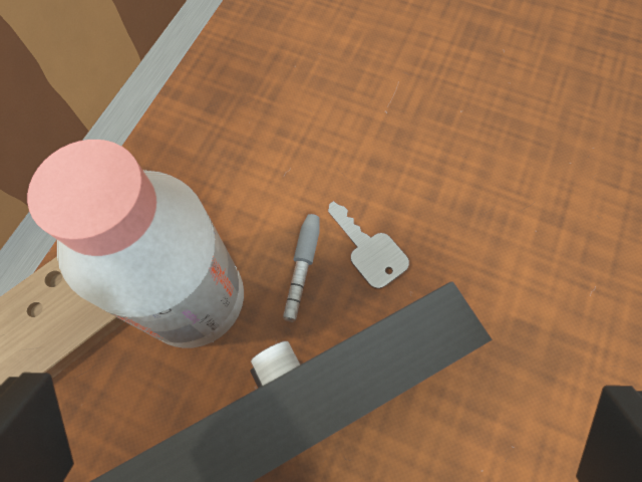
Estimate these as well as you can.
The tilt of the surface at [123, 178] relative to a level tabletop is 0 deg.
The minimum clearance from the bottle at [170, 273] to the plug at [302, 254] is 0.02 metres.
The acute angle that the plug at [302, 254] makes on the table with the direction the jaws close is 79 deg.
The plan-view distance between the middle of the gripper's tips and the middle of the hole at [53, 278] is 0.14 metres.
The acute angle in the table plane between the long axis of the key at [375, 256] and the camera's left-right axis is 53 deg.
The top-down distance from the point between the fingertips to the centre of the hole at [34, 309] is 0.14 metres.
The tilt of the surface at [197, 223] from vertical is 28 deg.
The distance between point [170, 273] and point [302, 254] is 0.09 metres.
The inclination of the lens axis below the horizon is 68 deg.
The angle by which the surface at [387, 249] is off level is 0 deg.
